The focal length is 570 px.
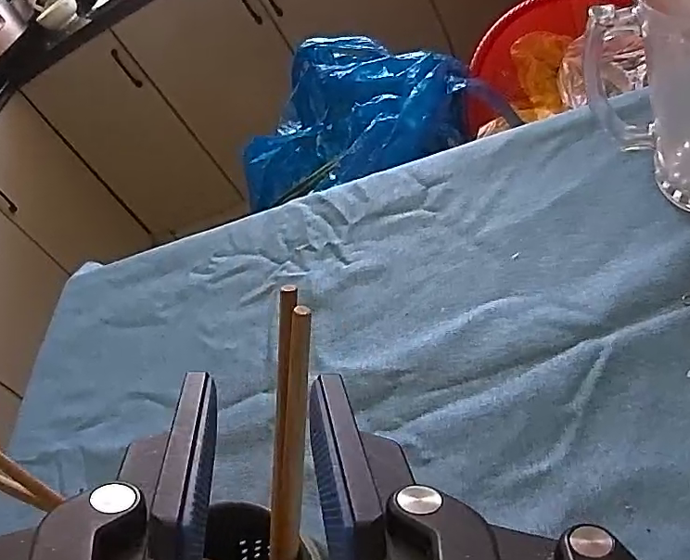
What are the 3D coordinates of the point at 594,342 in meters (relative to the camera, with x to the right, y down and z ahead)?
(0.152, 0.039, 0.320)

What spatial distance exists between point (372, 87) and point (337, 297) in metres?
0.409

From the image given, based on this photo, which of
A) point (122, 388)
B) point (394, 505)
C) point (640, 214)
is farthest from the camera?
point (122, 388)

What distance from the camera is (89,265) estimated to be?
63.0 centimetres

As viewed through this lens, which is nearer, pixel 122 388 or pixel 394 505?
pixel 394 505

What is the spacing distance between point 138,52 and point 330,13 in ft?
1.631

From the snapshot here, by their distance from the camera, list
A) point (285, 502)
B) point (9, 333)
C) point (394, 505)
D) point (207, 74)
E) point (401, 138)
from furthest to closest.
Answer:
point (207, 74), point (9, 333), point (401, 138), point (285, 502), point (394, 505)

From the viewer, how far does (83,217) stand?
1508mm

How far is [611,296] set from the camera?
0.333 meters

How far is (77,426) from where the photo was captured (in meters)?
0.449

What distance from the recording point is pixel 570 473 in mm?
283

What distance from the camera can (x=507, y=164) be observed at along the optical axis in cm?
43.7

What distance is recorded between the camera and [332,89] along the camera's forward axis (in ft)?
2.612

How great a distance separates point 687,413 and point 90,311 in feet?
1.746

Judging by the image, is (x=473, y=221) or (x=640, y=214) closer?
(x=640, y=214)

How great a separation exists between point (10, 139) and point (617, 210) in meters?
1.434

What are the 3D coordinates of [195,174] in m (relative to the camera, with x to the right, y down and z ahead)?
(-0.440, -0.311, 1.625)

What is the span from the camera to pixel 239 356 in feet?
1.414

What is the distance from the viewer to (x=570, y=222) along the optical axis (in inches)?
14.95

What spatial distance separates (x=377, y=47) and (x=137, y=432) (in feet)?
2.003

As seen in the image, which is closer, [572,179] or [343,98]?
[572,179]

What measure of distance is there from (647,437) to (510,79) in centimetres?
62.2

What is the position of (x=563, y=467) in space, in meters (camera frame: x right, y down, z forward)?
(0.123, 0.103, 0.287)
